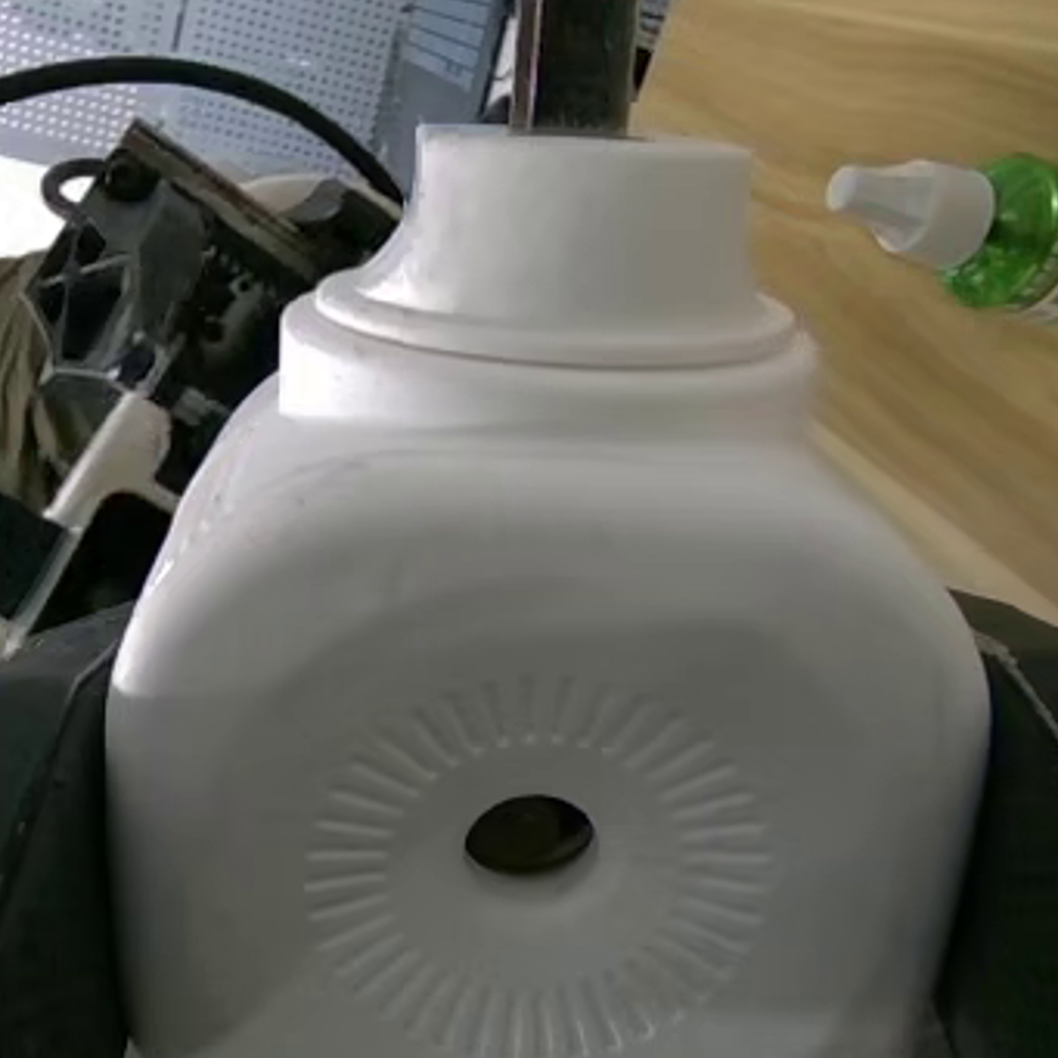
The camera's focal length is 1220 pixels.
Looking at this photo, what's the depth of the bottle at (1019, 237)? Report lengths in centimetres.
34 centimetres
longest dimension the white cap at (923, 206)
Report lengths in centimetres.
5 centimetres
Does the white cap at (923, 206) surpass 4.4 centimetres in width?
no
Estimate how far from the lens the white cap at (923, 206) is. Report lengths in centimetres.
34 centimetres
